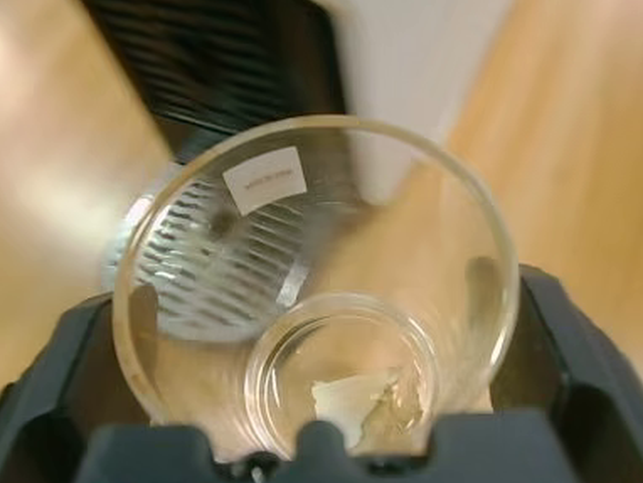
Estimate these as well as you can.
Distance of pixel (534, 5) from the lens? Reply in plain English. Pixel (534, 5) appears at a camera distance of 29 centimeters.
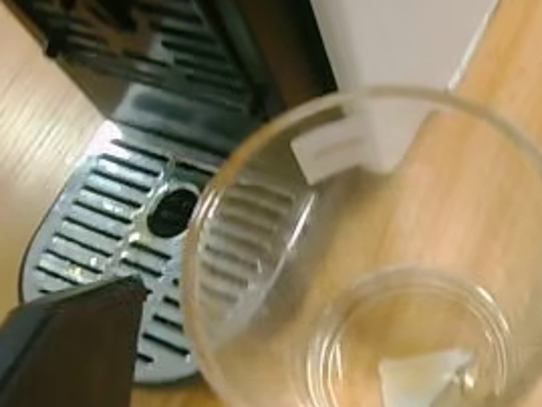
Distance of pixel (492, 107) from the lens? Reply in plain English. Pixel (492, 107) appears at a camera distance of 21 centimeters.
